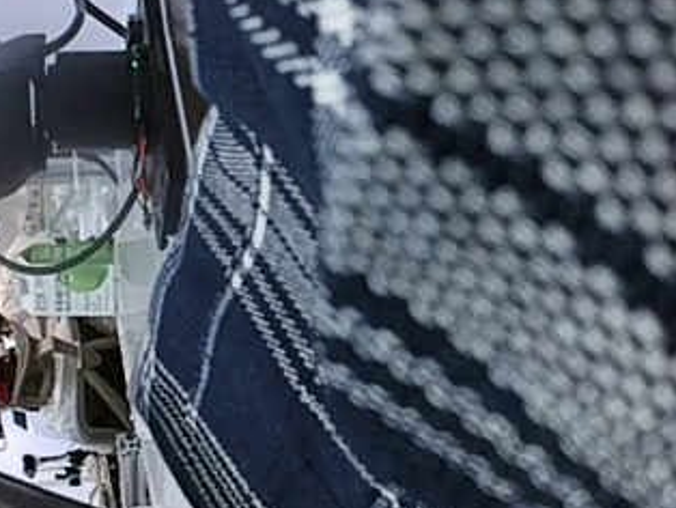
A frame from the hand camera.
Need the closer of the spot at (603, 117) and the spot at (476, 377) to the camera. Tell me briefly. The spot at (603, 117) is closer to the camera.
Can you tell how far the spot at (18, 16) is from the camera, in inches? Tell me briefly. That's 24 inches.
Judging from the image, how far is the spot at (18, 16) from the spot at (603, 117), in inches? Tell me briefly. 26 inches or so.
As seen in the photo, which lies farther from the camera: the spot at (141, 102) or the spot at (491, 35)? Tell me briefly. The spot at (141, 102) lies farther out.
